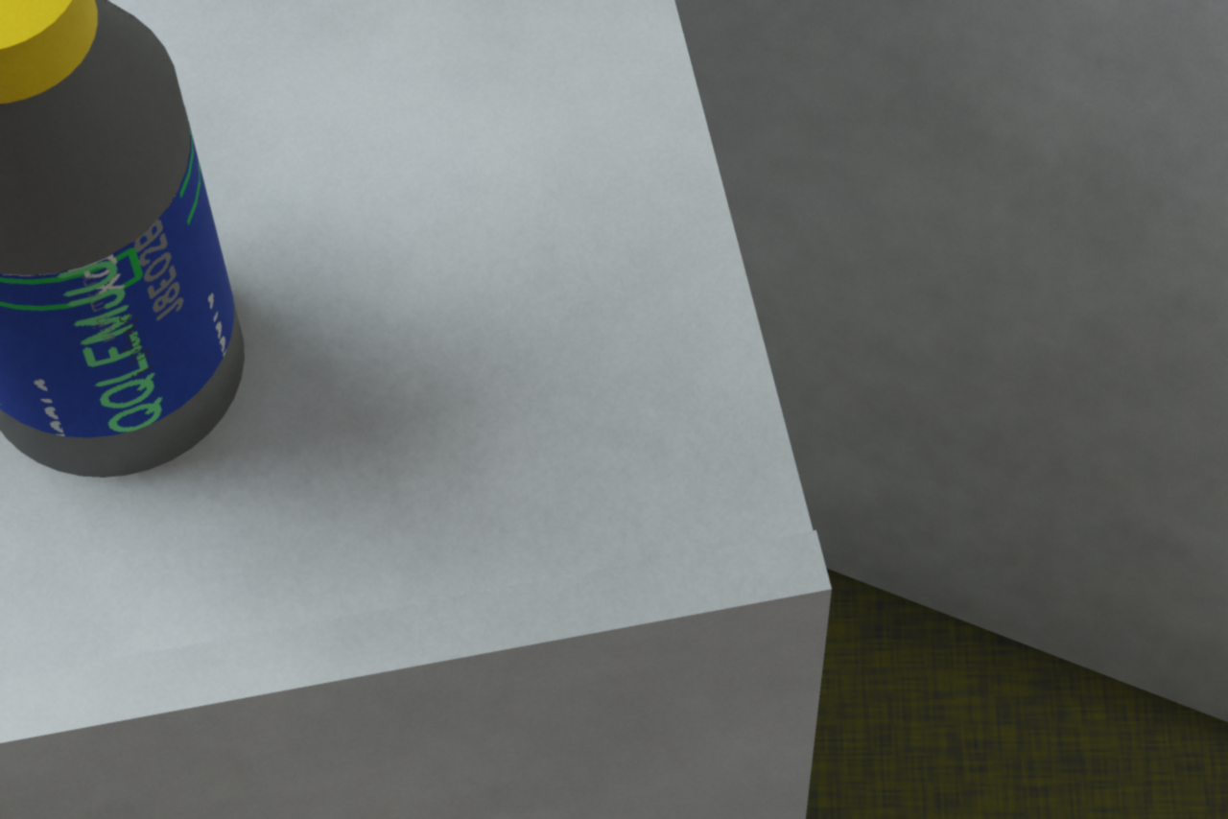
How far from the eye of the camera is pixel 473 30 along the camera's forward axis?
56.3 cm

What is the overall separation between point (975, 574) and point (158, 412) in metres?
0.668

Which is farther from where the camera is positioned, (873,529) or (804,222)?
(873,529)

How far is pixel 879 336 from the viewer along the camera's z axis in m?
1.006

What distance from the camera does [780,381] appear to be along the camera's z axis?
1.063 metres

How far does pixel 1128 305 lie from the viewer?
92.5cm

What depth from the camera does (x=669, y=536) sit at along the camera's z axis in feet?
1.659

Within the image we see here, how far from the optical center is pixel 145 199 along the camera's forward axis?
1.485 ft

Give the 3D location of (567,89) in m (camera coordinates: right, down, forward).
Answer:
(-0.009, -0.063, 0.555)

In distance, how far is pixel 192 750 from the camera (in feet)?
1.658

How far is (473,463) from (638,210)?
0.207 feet

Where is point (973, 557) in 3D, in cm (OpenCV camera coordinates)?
(14.2, 5.9, 111.4)

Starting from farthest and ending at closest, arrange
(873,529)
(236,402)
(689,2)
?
(873,529)
(689,2)
(236,402)

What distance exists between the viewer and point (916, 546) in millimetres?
1126

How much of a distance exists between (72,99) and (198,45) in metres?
0.129

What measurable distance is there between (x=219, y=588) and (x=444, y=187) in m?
0.094

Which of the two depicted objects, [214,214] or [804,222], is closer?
[214,214]

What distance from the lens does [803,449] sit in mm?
1099

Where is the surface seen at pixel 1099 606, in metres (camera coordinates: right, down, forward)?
(0.190, 0.077, 1.103)

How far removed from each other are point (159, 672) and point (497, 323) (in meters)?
0.092

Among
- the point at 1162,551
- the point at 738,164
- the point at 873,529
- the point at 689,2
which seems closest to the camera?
the point at 689,2

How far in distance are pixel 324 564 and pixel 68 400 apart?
54 mm
